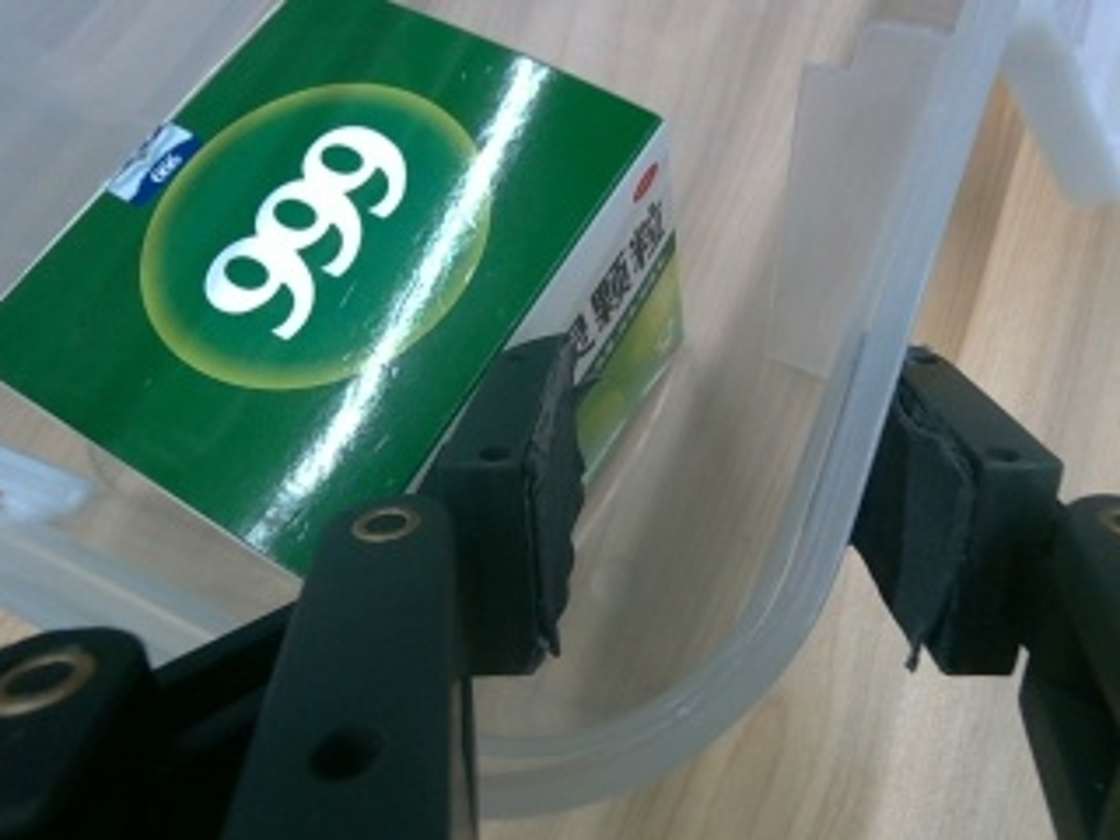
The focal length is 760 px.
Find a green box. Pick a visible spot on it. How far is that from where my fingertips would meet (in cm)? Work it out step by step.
Where the fingertips would meet: pixel (729, 433), depth: about 11.2 cm
Green box: pixel (386, 211), depth: about 11.4 cm
Forward = object depth - fingertip depth = 11.4 - 11.2 = 0.2 cm
Right of the fingertips: about -5.1 cm
Down from the fingertips: about -3.3 cm
Total distance = sqrt(forward^2 + right^2 + down^2) = sqrt(0.2^2 + (-5.1)^2 + (-3.3)^2) = 6.1 cm
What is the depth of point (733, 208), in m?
0.204
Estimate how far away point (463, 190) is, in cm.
11.5
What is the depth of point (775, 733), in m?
0.158
